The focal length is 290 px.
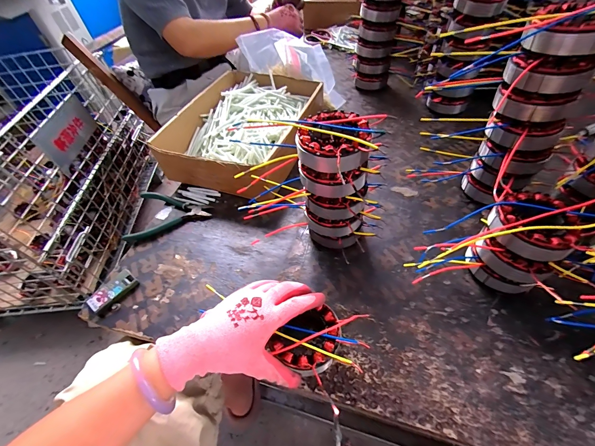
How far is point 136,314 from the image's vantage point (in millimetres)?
412

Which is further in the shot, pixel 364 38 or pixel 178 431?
pixel 364 38

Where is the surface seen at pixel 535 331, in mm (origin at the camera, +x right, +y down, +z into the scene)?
(295, 135, 359)

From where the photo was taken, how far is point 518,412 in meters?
0.305

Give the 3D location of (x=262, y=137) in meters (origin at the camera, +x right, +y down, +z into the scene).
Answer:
(-0.066, -0.164, 0.550)

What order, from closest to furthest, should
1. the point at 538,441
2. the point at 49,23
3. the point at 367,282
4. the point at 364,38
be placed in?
the point at 538,441, the point at 367,282, the point at 364,38, the point at 49,23

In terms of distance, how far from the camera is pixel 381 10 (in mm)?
639

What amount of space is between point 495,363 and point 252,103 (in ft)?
2.015

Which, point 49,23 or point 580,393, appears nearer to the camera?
point 580,393

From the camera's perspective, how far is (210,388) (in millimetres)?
471

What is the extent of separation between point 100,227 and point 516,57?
1.170 m

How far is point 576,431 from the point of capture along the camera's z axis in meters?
0.292

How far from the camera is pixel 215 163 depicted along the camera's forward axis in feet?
1.605

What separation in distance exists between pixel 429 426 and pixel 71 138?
3.638 feet

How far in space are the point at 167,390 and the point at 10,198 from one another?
150.3 cm

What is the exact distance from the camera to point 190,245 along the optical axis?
0.483m

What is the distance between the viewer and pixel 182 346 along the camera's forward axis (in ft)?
0.920

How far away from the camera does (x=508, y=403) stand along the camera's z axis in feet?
1.018

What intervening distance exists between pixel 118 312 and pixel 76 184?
0.683 metres

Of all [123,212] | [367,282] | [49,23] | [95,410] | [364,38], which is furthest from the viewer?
[49,23]

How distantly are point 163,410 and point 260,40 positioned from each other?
2.288 ft

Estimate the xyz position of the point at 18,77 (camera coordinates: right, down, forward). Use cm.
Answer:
(-105.7, -55.0, 109.4)

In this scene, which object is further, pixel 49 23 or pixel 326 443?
pixel 49 23
